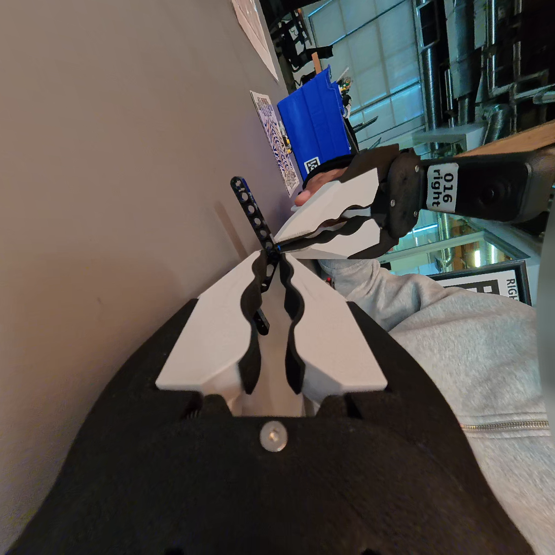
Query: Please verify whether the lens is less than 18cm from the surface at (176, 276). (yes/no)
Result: Yes
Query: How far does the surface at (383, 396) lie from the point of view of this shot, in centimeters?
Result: Roughly 6.2cm
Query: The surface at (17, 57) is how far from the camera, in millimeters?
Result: Roughly 79mm
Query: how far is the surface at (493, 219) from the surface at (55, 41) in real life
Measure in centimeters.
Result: Roughly 26.3cm
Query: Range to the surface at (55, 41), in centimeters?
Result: Roughly 9.1cm
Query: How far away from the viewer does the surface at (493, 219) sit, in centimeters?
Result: Roughly 17.0cm
